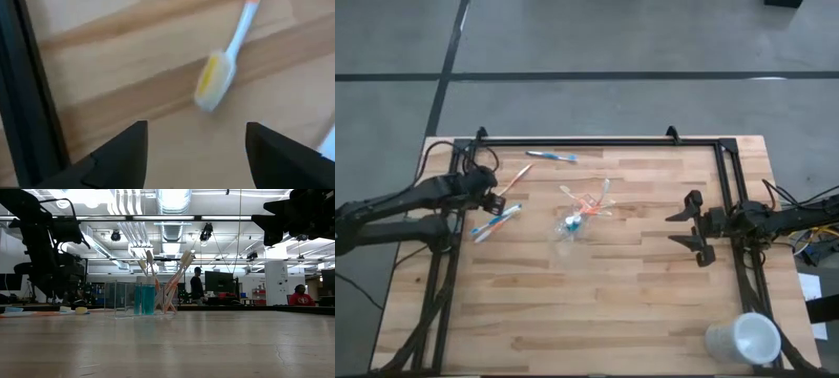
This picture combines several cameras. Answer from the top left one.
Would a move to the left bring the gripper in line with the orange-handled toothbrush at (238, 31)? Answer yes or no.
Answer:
no
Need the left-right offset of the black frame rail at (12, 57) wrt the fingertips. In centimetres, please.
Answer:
9.8 to the left
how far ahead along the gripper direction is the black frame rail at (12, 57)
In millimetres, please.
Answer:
47
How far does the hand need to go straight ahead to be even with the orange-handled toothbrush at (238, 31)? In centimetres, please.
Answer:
5.9
